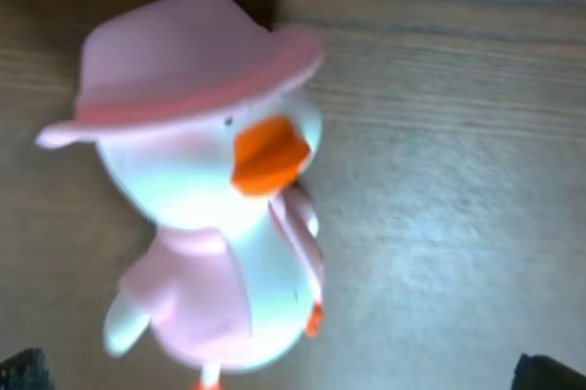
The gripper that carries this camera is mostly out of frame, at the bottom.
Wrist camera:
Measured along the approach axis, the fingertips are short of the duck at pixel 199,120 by 2.1 cm.
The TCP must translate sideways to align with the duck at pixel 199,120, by 1.7 cm left.
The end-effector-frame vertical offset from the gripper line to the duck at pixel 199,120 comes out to 4.5 cm up.
